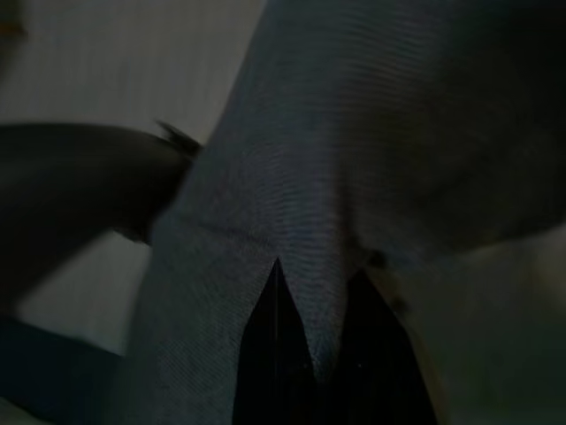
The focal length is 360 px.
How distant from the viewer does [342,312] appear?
0.07 m

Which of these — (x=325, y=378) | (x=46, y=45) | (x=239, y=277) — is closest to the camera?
(x=325, y=378)

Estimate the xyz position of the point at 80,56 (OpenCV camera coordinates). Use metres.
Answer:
(-0.460, -0.347, 0.813)

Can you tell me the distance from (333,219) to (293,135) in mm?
23

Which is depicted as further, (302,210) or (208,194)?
(208,194)

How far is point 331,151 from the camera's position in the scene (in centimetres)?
7.0

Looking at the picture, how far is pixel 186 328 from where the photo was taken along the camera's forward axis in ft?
0.37

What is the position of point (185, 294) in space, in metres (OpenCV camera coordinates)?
(-0.032, 0.028, 0.117)

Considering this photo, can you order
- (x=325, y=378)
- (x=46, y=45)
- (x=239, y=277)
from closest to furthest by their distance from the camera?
(x=325, y=378)
(x=239, y=277)
(x=46, y=45)

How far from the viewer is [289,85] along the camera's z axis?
85 millimetres

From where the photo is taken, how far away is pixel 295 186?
0.07 metres

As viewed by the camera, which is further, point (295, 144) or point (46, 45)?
point (46, 45)

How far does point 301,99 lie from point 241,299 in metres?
0.06

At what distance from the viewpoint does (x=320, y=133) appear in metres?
0.07

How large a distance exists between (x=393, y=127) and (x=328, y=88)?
0.02 metres

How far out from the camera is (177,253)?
0.415 feet

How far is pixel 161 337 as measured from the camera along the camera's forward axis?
12.0cm

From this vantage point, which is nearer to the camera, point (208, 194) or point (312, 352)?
point (312, 352)

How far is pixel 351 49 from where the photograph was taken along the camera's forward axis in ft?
0.24

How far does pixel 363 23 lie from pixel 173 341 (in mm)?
104

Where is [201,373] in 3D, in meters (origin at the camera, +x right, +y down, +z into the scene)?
(-0.023, 0.048, 0.103)

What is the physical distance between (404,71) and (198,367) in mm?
95

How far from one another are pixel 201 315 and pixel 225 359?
0.02 metres
